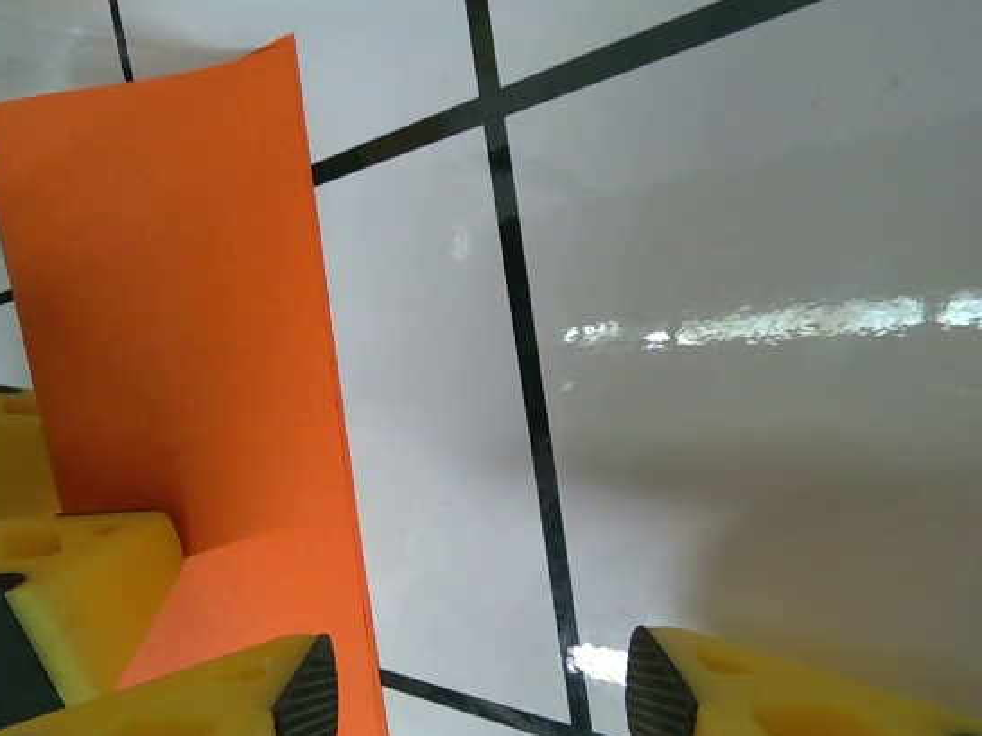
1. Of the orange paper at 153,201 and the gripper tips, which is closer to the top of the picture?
The orange paper at 153,201
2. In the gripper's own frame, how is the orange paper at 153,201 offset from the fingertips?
68 millimetres to the left, then 45 millimetres up, then 83 millimetres forward
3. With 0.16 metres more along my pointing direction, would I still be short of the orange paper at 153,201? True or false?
False
